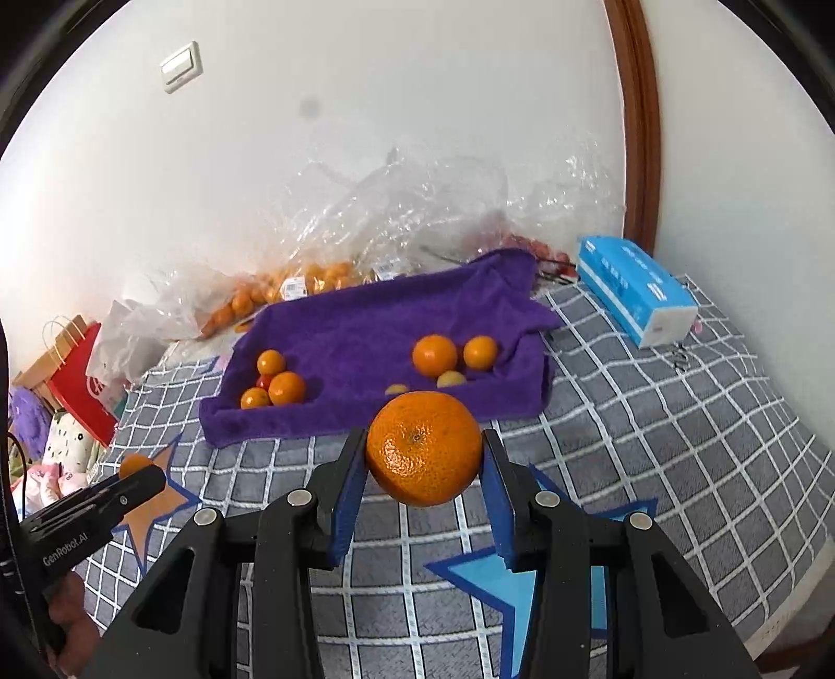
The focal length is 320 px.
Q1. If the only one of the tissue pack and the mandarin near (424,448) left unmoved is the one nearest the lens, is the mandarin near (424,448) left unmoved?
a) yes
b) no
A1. a)

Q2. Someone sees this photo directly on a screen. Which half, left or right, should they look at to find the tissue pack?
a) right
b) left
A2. a)

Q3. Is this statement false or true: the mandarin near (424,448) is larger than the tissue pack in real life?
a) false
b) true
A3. a)

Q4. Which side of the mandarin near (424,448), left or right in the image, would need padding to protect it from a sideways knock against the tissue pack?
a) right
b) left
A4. a)

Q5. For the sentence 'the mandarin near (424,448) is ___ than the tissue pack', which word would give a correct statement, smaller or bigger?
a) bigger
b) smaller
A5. b)

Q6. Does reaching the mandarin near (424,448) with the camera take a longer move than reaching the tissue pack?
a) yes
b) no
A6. b)

